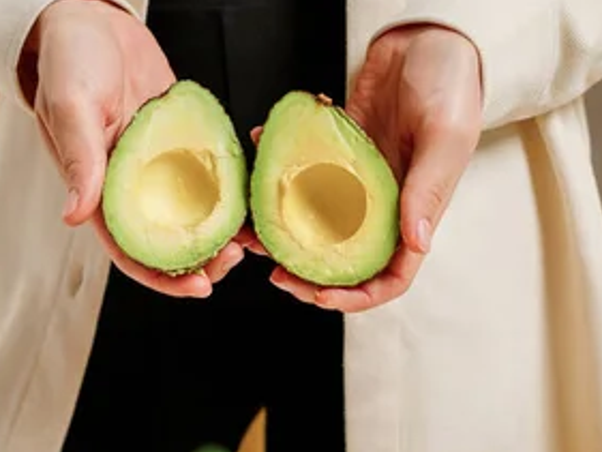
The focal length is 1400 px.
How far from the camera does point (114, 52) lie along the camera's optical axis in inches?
32.0

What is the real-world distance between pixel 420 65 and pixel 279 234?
138 millimetres

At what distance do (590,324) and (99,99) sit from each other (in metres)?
0.41

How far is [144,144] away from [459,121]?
0.57ft

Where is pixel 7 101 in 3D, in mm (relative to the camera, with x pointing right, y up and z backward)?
(-216, 91, -1029)

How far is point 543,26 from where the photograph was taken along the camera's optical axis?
91 centimetres

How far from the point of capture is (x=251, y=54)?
0.99 metres

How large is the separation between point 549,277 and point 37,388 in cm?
38

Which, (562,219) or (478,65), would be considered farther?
(562,219)

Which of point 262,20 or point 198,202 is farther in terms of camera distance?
point 262,20

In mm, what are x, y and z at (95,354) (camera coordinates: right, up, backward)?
(-148, -93, -1004)

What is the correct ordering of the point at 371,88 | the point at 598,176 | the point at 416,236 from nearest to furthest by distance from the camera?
the point at 416,236 < the point at 371,88 < the point at 598,176

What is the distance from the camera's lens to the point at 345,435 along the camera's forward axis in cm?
96

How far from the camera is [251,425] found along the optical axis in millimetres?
997

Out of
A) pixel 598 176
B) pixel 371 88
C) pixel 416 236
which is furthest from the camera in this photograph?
pixel 598 176

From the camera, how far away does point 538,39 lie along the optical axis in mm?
899

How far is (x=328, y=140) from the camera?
2.49ft

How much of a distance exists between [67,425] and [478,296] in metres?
0.30

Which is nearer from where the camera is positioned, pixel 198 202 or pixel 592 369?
pixel 198 202

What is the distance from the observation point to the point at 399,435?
3.17 ft

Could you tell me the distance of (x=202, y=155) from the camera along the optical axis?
79 cm

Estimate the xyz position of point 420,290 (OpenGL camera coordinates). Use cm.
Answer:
(8, -5, -99)

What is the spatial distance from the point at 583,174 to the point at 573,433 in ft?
0.63
